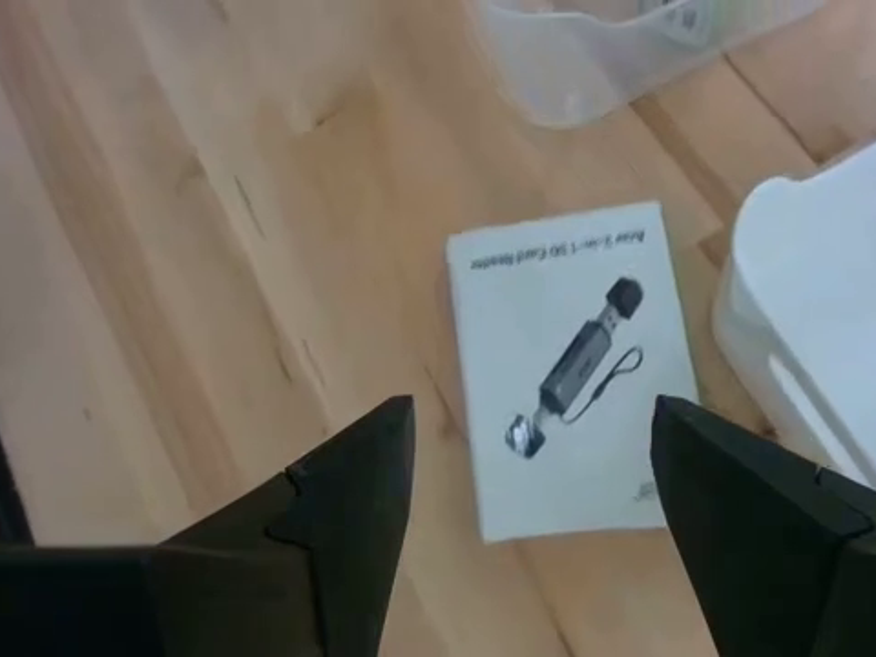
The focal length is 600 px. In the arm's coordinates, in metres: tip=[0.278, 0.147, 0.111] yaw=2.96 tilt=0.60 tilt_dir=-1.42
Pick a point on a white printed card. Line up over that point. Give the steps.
White printed card: at (568, 371)
Going straight down, the gripper lands at: (585, 441)
Offset right in the image ≈ -0.005 m
Offset up in the image ≈ 0.026 m
Image right, in the arm's axes = (cos(yaw), sin(yaw)) = (cos(2.96), sin(2.96)) = (-0.984, 0.181)
Image up, in the arm's axes = (-sin(yaw), cos(yaw)) = (-0.181, -0.984)
Move = offset right * image right + offset up * image up = -0.005 * (-0.984, 0.181) + 0.026 * (-0.181, -0.984) = (0.000, -0.026) m
Goal = tip + move = (0.278, 0.147) + (0.000, -0.026) = (0.278, 0.121) m
Length of the move = sqrt(0.000^2 + (-0.026)^2) = 0.026 m
Lined up before the move (within 0.02 m)? 0.026 >= 0.02, so no
